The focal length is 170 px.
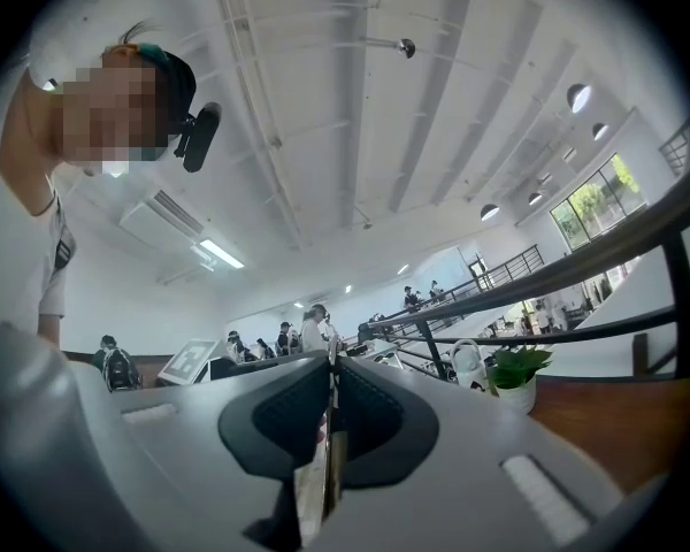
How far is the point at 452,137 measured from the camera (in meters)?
2.479

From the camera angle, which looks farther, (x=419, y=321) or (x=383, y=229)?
(x=383, y=229)

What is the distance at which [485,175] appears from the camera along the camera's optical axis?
3404mm

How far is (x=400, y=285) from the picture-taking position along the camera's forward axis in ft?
14.377

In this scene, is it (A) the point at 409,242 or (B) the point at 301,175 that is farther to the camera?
(A) the point at 409,242

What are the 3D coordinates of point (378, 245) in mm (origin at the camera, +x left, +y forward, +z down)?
(-824, 4158, -738)

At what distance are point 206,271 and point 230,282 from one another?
0.715 meters

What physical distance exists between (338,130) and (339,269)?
2800 millimetres

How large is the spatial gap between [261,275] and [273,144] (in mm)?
3044

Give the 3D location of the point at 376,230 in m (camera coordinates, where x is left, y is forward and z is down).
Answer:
(-0.781, 4.187, -1.117)

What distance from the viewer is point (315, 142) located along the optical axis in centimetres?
209.5

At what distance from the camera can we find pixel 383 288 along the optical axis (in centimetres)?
435.5

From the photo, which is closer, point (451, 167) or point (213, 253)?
point (213, 253)

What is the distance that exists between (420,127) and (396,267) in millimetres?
3025

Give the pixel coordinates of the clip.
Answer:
[330, 444]

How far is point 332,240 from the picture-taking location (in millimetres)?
4184

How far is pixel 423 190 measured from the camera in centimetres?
380.3

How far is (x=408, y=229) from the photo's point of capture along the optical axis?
4204 millimetres
